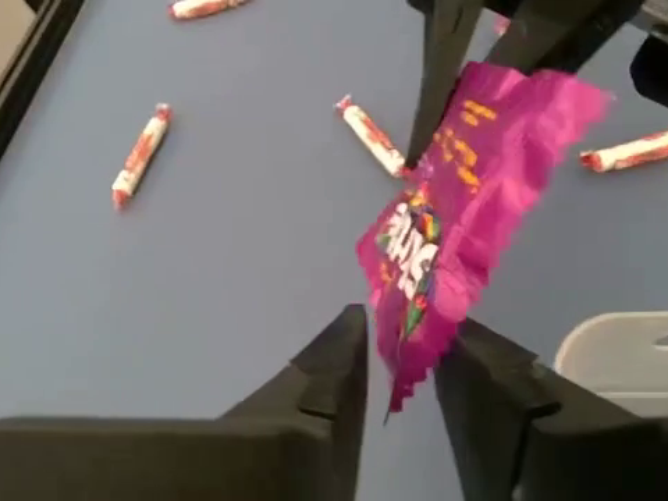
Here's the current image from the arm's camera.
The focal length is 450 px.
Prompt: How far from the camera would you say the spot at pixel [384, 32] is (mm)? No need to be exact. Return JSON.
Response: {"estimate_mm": 346}

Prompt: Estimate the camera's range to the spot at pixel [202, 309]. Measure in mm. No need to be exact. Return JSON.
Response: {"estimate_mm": 269}

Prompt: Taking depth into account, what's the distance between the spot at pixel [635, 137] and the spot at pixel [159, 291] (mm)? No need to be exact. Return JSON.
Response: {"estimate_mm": 301}

